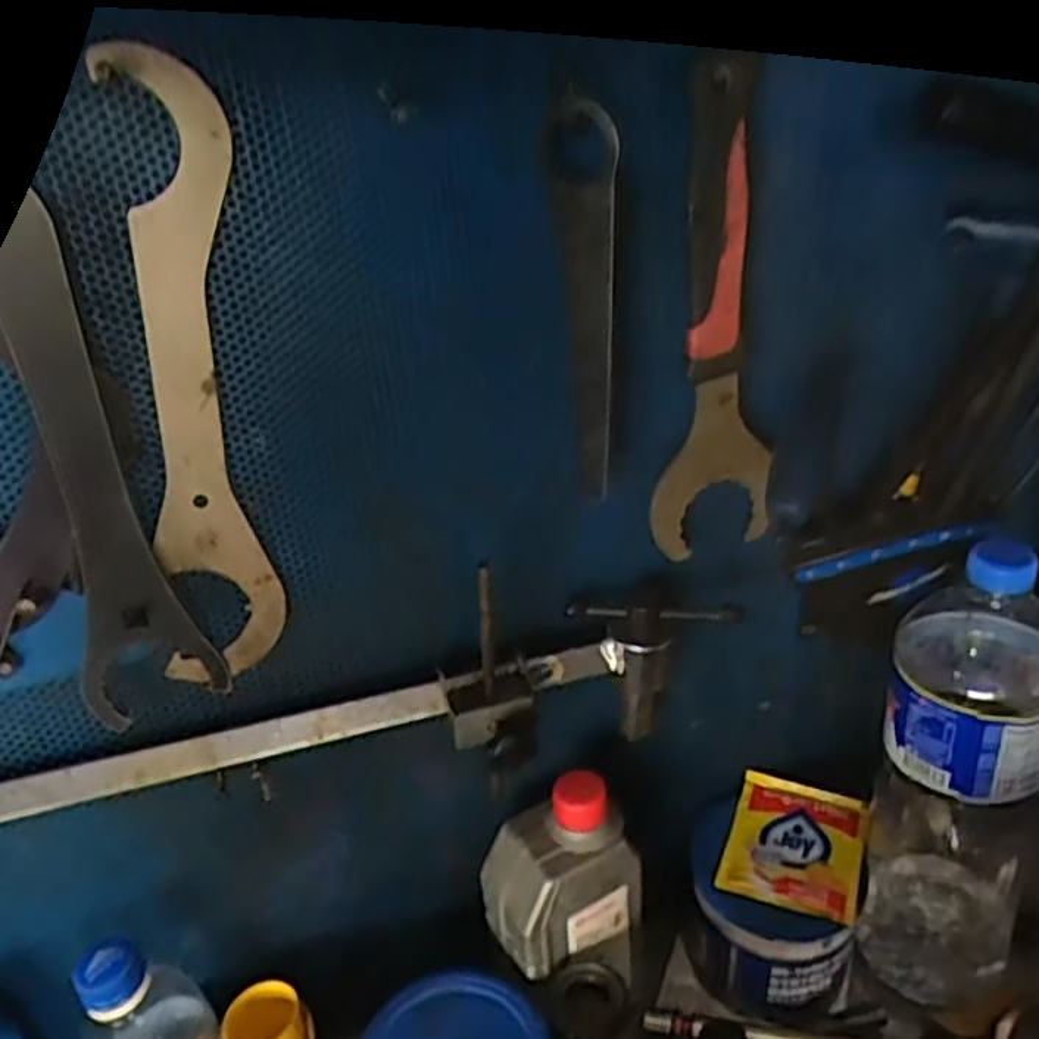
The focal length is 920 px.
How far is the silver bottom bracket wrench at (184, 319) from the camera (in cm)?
40.1
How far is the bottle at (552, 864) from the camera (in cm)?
52.8
